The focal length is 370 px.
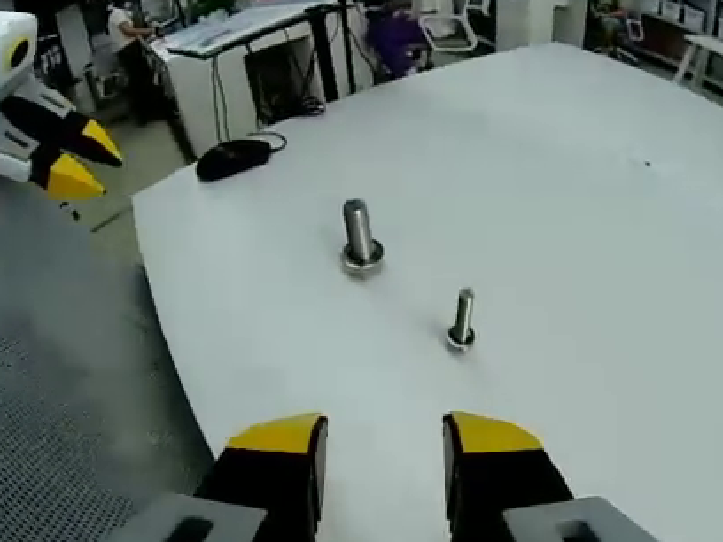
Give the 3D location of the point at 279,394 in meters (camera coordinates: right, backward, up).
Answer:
(-0.059, -0.256, -0.089)

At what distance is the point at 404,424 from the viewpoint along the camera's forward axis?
0.23 m

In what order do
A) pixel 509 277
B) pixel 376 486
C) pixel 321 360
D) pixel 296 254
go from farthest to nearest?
pixel 296 254 → pixel 509 277 → pixel 321 360 → pixel 376 486

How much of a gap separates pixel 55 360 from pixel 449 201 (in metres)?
0.47

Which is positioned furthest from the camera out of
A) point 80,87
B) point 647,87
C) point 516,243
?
point 80,87

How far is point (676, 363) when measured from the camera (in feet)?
0.69

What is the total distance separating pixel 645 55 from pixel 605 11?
3.295ft

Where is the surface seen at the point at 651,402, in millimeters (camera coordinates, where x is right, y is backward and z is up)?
(206, -197, -98)

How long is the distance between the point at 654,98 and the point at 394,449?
33.49 inches

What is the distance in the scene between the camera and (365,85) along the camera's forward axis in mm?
2315

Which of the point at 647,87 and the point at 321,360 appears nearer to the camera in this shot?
the point at 321,360

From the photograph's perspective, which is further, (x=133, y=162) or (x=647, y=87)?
(x=133, y=162)

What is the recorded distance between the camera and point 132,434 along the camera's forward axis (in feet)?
0.81

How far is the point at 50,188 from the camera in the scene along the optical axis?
0.673 ft

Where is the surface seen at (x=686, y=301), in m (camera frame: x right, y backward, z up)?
(0.293, -0.243, -0.033)

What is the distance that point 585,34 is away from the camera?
2745mm

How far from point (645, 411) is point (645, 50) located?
16.534 ft

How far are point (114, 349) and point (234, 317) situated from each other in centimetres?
14.1

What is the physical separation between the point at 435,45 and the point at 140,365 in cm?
248.3

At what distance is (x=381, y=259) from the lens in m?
0.34

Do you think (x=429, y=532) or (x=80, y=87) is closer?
(x=429, y=532)

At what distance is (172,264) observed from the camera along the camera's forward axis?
37.3 centimetres

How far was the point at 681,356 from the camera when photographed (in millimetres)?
213
